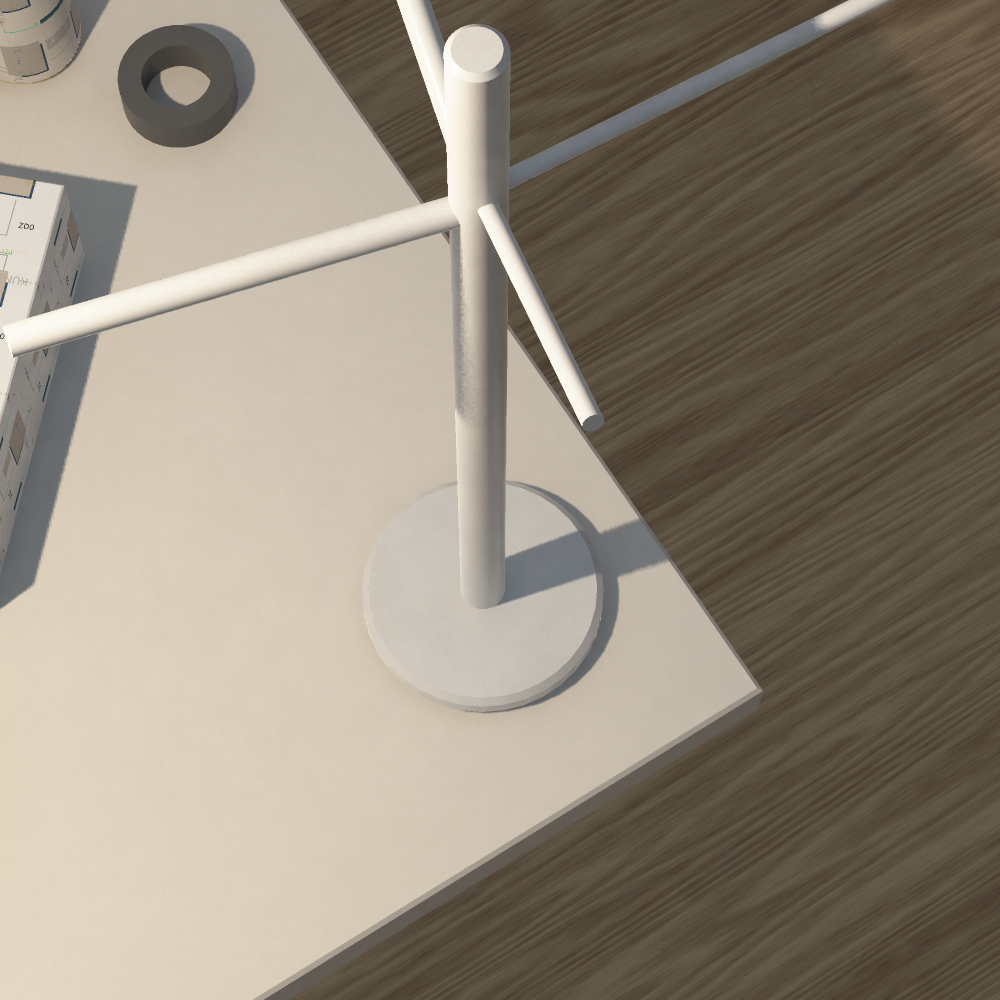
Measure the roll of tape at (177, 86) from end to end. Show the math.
Actual size ≈ 5.7 cm
Opposite edges: (167, 26), (187, 146)
Size in the image = √((187 − 167)² + (146 − 26)²) = 122 px
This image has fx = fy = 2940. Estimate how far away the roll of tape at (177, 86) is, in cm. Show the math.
Distance = focal length × actual size / size in the image = 2940 × 5.7 / 122 = 137.4 cm
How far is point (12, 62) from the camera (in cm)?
134.1
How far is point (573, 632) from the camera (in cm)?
125.4
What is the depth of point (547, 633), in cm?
125.4
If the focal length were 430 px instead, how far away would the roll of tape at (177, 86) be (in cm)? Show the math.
Distance = focal length × actual size / size in the image = 430 × 5.7 / 122 = 20.1 cm
